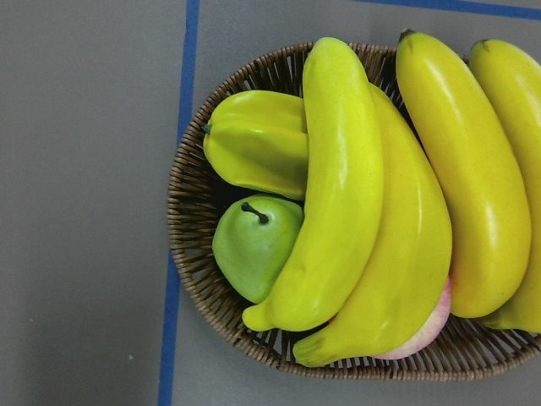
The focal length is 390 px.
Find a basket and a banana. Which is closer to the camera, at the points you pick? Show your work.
Basket: at (468, 351), depth ≈ 26.7 cm
Banana: at (455, 120), depth ≈ 21.5 cm
Comparison: 21.5 < 26.7
Answer: banana
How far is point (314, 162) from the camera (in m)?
0.214
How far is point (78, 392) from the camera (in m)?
0.287
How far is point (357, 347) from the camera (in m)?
0.210
